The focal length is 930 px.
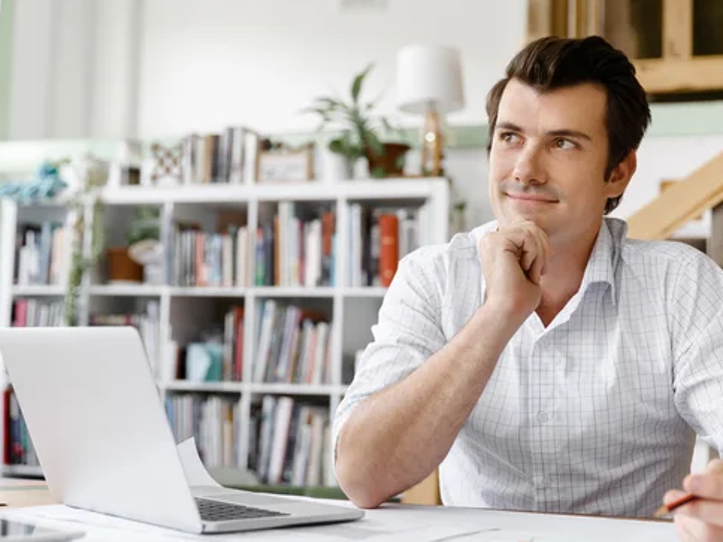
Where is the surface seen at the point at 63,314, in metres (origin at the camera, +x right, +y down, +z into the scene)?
(-1.32, 0.19, 4.14)

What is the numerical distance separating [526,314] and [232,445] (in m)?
2.81

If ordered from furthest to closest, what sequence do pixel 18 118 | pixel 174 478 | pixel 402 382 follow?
pixel 18 118 → pixel 402 382 → pixel 174 478

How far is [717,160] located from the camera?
210cm

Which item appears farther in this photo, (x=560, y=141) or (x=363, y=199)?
(x=363, y=199)

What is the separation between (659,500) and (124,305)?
11.0 ft

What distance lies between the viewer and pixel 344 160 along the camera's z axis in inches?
152

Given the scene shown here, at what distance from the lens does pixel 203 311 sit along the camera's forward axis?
428cm

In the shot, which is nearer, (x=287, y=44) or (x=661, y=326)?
(x=661, y=326)

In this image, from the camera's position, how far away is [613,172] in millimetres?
1625

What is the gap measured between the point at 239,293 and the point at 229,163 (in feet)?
1.90

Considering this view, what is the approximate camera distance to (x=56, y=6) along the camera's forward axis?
5308 mm

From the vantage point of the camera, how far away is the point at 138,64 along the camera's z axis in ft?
18.1

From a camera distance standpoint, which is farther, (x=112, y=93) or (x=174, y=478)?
(x=112, y=93)

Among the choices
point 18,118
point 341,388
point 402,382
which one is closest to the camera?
point 402,382

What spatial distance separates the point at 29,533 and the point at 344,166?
308 centimetres

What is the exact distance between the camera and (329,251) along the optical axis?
383 cm

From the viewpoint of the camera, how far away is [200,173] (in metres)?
4.07

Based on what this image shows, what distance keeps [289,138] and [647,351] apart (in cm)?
346

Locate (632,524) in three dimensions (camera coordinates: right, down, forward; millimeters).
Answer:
(305, 286, 1039)

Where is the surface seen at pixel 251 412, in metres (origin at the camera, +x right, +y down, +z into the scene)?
(-0.46, 0.59, 3.91)

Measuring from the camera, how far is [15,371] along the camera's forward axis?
43.0 inches

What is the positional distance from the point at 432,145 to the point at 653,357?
244cm
